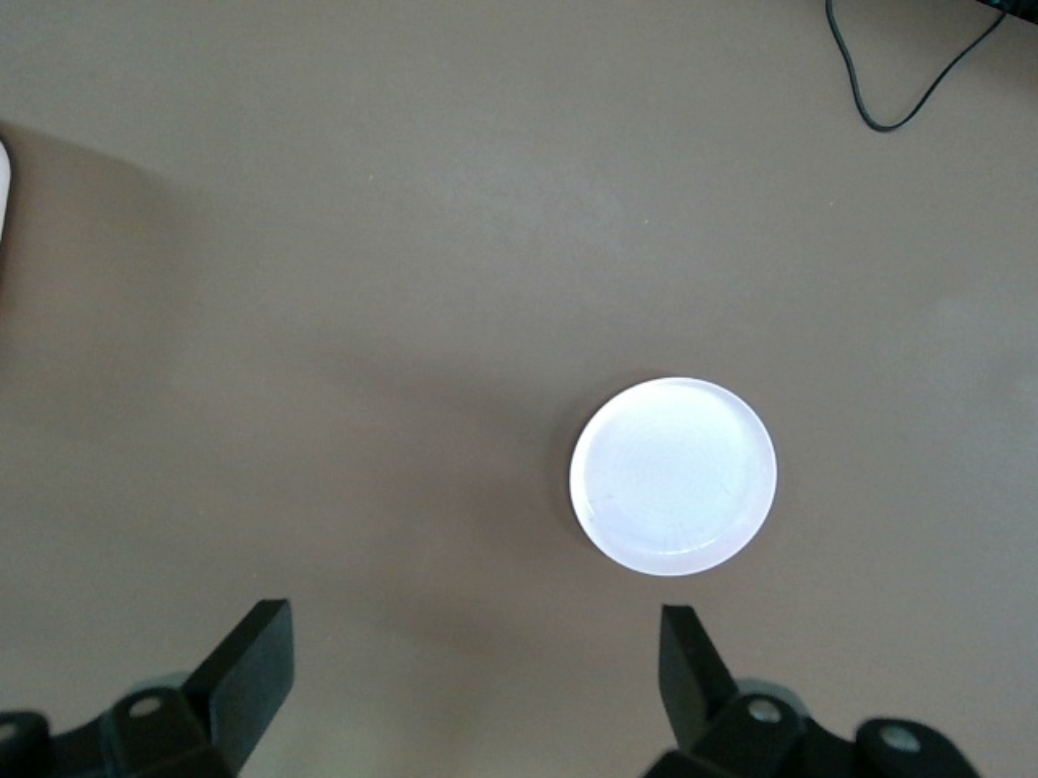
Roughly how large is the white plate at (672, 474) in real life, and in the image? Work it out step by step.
Actual size ~ 18.4 cm
Edges: (571, 476), (776, 476)
Size in pixels = 776 - 571 = 205 px
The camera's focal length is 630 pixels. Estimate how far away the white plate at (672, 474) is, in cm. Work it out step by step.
Depth = focal length * actual size / size in pixels = 630 * 18.4 / 205 = 56.5 cm
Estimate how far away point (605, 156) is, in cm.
53.7
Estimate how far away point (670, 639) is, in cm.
13.7
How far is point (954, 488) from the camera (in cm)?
57.9
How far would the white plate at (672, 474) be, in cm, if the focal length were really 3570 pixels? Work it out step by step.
Depth = focal length * actual size / size in pixels = 3570 * 18.4 / 205 = 320.4 cm
